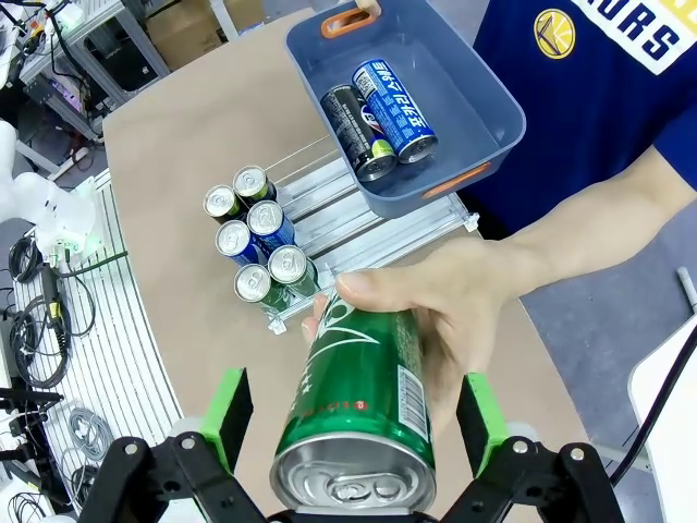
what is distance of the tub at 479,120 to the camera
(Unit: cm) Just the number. 44.2
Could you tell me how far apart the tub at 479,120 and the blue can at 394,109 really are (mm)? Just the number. 113
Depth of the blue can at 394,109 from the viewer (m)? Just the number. 0.417
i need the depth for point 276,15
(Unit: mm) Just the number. 1914
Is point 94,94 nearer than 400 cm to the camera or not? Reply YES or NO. YES
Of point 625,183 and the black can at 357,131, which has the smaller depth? point 625,183
